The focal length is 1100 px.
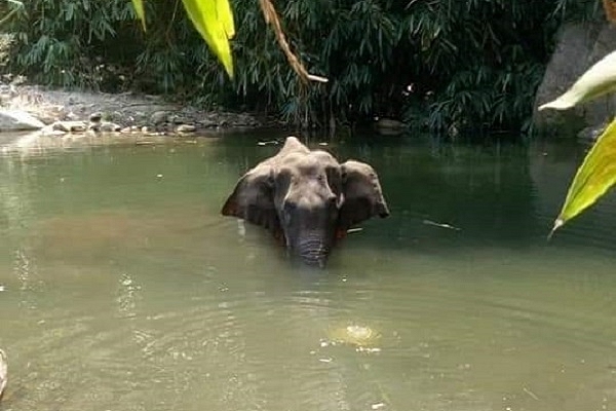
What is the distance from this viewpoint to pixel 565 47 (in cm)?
1229

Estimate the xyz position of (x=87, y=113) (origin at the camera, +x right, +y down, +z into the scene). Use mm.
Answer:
(-2782, -1161, 13875)

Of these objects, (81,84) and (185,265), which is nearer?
(185,265)

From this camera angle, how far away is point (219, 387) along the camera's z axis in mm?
3850

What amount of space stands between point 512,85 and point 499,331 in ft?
27.6

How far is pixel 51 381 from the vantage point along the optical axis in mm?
3877

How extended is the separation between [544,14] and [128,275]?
8.55 m

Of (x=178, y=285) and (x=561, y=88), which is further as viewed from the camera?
(x=561, y=88)

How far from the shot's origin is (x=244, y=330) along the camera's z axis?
4543mm

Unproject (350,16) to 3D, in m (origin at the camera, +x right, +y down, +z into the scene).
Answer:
(0.49, -2.17, 12.66)

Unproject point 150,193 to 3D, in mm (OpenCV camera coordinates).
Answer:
(-1137, -85, 7922)

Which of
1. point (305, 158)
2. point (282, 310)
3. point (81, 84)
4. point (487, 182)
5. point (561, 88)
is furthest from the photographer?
point (81, 84)

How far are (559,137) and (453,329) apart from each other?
783 cm

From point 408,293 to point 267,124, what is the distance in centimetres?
882

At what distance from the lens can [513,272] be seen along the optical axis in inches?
215

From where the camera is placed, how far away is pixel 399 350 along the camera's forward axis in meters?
4.25

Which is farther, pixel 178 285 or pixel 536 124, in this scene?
pixel 536 124

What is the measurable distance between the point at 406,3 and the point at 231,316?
8.65m

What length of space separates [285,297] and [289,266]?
0.63 m

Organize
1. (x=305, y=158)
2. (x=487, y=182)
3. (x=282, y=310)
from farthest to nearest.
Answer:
(x=487, y=182) > (x=305, y=158) > (x=282, y=310)

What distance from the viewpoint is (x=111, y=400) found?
369 cm

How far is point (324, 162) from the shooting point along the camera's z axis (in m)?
6.18

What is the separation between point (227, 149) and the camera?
10914 mm
